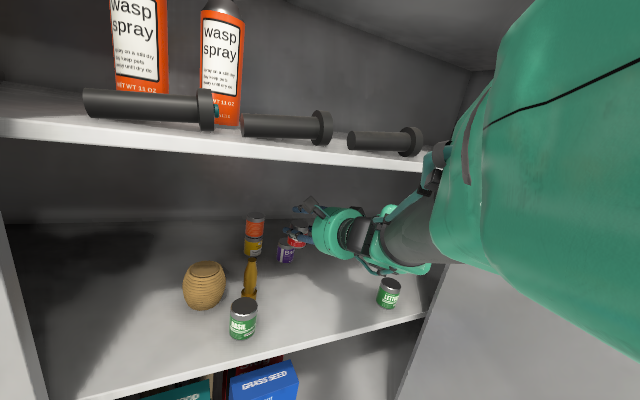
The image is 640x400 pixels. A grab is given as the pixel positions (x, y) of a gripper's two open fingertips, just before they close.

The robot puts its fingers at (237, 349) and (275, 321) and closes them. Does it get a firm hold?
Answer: No

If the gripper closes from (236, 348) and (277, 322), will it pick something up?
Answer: No

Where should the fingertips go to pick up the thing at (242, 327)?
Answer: [[223, 320], [262, 318]]

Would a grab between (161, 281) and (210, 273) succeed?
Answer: No

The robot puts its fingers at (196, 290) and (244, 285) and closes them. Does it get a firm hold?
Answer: No

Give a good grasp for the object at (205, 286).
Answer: [[179, 285], [228, 280]]

